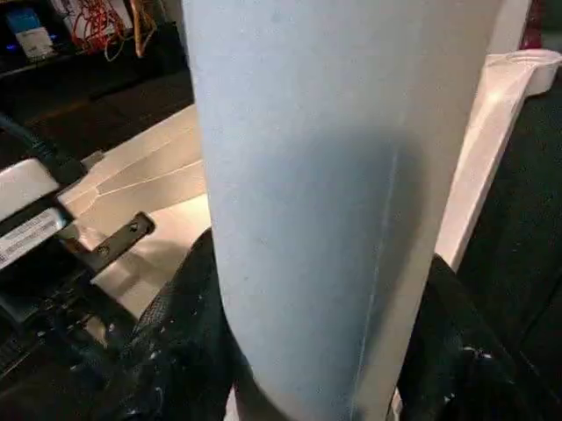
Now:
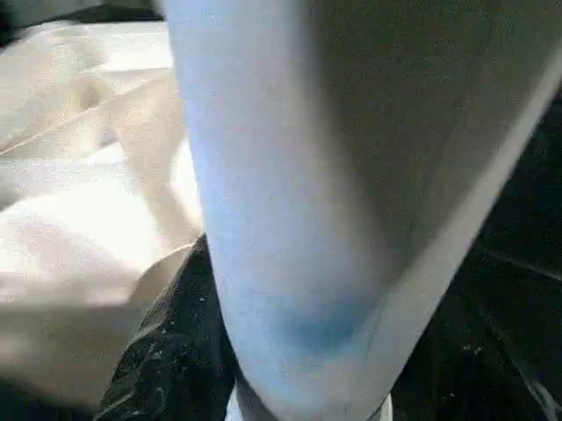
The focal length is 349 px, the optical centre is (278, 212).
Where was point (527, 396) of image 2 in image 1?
on the gripper
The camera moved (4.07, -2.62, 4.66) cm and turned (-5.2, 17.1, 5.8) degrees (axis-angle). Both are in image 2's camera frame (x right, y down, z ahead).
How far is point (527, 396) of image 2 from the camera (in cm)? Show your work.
Match in image 1: it moves with the camera, so can't triangulate
Estimated depth: about 5.4 cm
